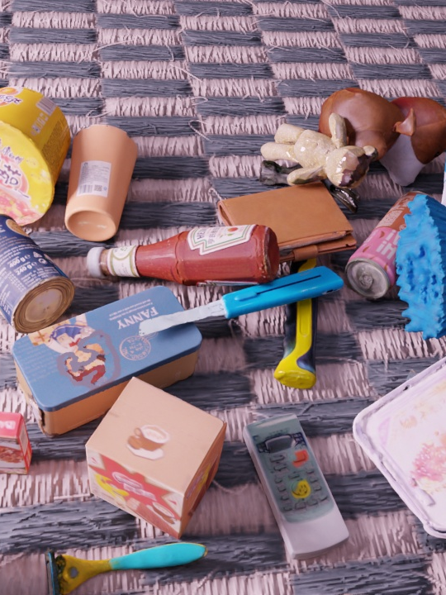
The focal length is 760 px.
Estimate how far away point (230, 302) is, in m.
0.757
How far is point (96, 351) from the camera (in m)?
0.706
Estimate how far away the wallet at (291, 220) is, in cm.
85.6
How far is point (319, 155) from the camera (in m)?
0.861
